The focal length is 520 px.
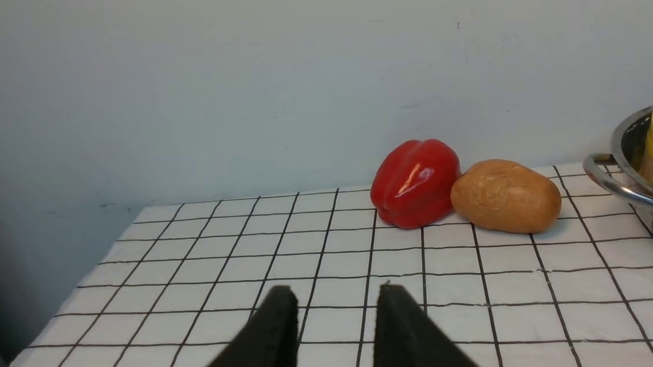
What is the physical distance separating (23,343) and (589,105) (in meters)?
0.835

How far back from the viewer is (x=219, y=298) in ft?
1.465

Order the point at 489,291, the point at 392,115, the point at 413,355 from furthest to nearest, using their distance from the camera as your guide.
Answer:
the point at 392,115 → the point at 489,291 → the point at 413,355

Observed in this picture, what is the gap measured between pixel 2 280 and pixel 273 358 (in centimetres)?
78.8

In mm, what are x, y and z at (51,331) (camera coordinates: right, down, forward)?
(-232, 125, 436)

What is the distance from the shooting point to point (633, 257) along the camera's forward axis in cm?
41.5

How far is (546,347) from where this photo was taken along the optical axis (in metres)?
0.345

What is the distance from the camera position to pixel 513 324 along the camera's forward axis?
36.7cm

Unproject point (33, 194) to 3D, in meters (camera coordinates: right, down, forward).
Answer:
(-0.367, 0.014, 0.650)

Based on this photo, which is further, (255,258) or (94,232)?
(94,232)

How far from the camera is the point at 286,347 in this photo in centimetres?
9.2

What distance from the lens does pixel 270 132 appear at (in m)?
0.586

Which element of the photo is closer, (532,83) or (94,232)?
(532,83)

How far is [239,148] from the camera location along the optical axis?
1.964 feet

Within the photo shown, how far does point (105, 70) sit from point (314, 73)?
22.8cm

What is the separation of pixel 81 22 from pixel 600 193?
0.552 metres

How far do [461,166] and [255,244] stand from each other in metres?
0.250

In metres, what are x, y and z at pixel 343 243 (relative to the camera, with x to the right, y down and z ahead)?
(0.017, 0.057, 0.493)

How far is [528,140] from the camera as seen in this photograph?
568mm

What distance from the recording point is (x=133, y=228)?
58.4cm

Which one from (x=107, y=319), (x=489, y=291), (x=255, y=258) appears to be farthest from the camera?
(x=255, y=258)

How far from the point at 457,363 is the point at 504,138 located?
52.3 cm

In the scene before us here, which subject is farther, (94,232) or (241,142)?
(94,232)
